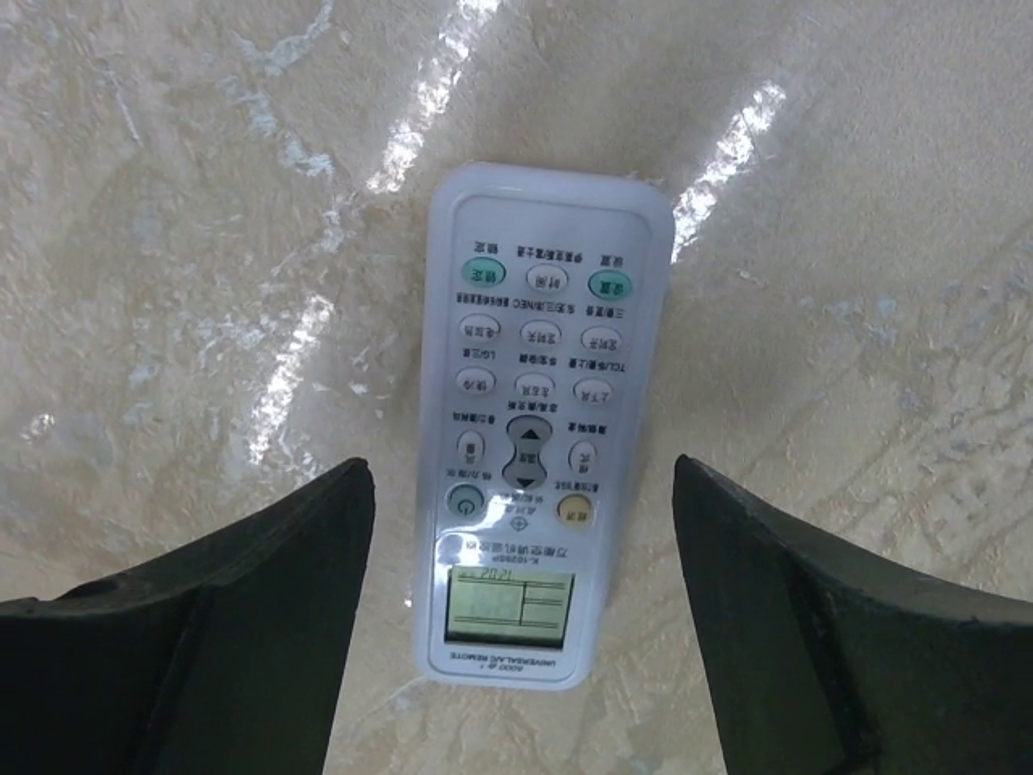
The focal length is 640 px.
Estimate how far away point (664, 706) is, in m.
0.20
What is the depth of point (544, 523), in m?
0.15
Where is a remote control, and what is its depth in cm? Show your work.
Location: (533, 422)
Edges: (420, 419), (636, 436)
Span in the image = √((636 − 420)² + (436 − 419)²) = 217 px
True span ≈ 4.7 cm
Depth = focal length × true span ÷ span in the image = 640 × 4.7 ÷ 217 = 13.9 cm
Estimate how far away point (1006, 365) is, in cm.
15.8
